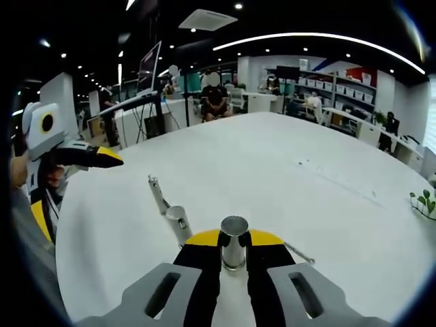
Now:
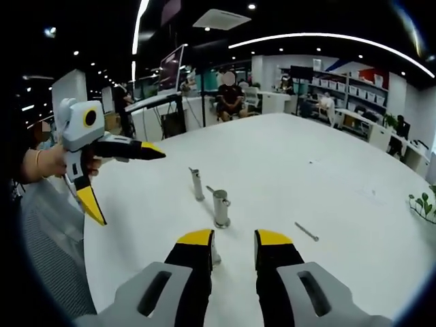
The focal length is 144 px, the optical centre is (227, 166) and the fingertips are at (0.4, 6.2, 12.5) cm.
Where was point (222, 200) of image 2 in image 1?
[178, 220]
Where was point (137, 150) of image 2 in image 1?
[93, 156]
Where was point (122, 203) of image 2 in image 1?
[88, 215]
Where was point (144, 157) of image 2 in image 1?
[101, 165]
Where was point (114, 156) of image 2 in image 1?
[74, 164]
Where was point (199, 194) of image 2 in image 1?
[162, 206]
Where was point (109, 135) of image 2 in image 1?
[69, 141]
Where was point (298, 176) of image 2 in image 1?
[285, 180]
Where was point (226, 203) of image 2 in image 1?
[182, 224]
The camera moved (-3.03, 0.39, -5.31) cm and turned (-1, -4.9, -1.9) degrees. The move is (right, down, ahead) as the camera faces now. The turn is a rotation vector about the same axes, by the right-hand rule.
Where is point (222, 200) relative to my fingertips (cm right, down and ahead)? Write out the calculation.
Match in image 1: (178, 220)
Lens distortion: too large to triangulate
Depth by eye ≈ 18.1 cm
Right of the camera = (x - centre x) * depth / focal length = (222 - 227) * 18.1 / 144 = -0.6 cm
Down from the camera = (y - centre y) * depth / focal length = (200 - 166) * 18.1 / 144 = 4.3 cm
Offset = (right, down, depth) - fingertips = (-0.6, 4.3, 18.1) - (0.4, 6.2, 12.5) = (-1.0, -1.9, 5.6) cm
Between the fingers? no
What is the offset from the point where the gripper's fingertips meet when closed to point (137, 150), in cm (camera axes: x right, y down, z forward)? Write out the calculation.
Match in image 1: (93, 156)
Lens distortion: too large to triangulate
Depth by eye ≈ 20.9 cm
Right of the camera ≈ -15.2 cm
Down from the camera ≈ -2.7 cm
Offset = (right, down, depth) - fingertips = (-15.2, -2.7, 20.9) - (0.4, 6.2, 12.5) = (-15.6, -8.9, 8.4) cm
Between the fingers? no
